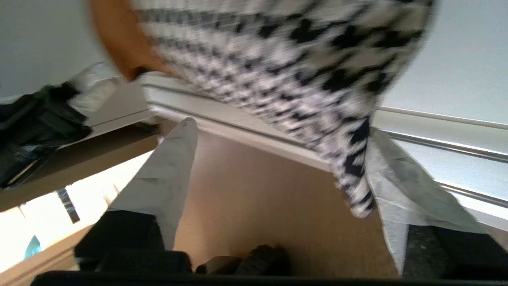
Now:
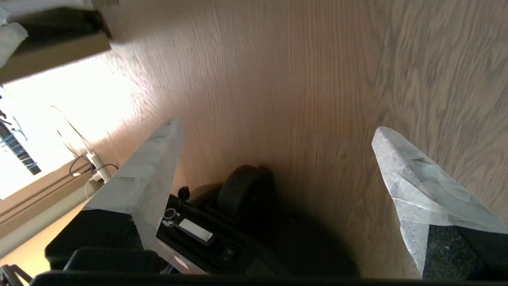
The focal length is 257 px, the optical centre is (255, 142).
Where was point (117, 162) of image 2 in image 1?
hidden
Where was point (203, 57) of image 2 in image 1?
[237, 172]
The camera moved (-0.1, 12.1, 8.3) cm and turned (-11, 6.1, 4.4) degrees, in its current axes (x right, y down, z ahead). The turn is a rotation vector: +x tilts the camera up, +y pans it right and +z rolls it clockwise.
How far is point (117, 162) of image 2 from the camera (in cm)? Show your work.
In image 1: hidden, so can't triangulate
Depth by eye ≈ 117.8 cm
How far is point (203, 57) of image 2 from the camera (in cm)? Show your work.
In image 1: (237, 172)
Lens distortion: small
Corrected for the turn = (237, 172) rotated by (11, -6.1, -4.4) degrees = (210, 125)
Parallax in y = 125 - 57 = 68 px
Pixels from centre = 125 - 142 = -17 px
Depth = (focal length * move down - pixels from centre * move ahead) / parallax = (257 * 12.1 - (-17) * 8.3) / 68 = (3109.7 - (-141.1)) / 68 = 3250.8 / 68 = 47.8 cm
